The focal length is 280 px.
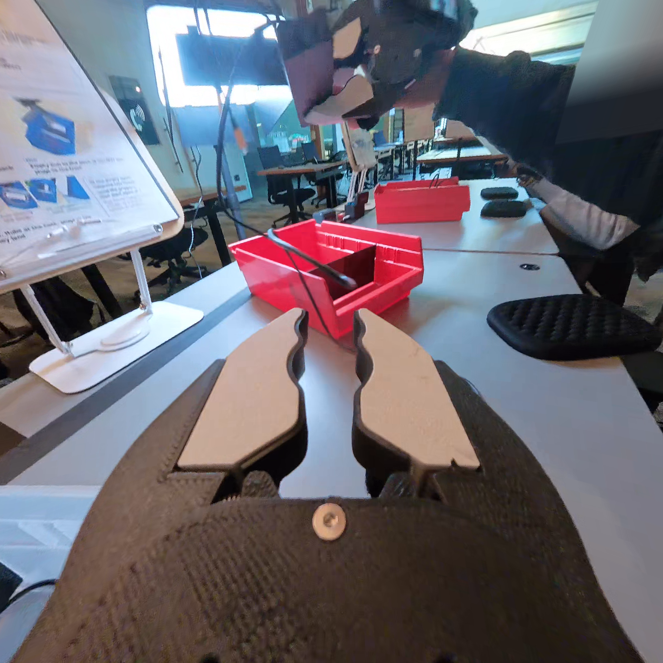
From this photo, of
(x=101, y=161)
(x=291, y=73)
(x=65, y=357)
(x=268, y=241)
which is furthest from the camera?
(x=268, y=241)

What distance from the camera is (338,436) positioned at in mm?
281

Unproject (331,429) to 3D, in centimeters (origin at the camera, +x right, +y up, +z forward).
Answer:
(0.0, -10.2, 28.9)

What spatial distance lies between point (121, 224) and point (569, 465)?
1.973 ft

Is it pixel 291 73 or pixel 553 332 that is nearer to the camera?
pixel 291 73

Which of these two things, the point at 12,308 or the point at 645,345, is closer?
the point at 645,345

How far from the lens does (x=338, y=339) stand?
417 millimetres

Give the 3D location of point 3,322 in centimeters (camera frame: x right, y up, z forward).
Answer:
(-254.0, 7.4, 215.5)

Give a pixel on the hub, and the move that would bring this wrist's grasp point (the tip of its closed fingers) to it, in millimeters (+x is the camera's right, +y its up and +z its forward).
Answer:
(308,72), offset (-24, 264, 150)

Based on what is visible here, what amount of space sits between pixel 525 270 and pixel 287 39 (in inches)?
20.99

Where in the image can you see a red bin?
(283, 284)

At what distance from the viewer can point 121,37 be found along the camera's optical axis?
370.7cm

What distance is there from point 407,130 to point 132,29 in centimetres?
451.8

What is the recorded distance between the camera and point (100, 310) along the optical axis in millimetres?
1868

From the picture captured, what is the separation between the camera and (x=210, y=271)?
273.6 centimetres

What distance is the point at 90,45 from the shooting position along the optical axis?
3.44 metres

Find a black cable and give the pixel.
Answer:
[304, 258]

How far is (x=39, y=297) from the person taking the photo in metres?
1.53

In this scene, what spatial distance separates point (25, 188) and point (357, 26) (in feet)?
1.38

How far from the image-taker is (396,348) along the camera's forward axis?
0.326 feet

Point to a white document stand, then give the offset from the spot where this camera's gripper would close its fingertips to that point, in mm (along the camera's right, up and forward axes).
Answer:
(115, 337), offset (-359, -19, 318)
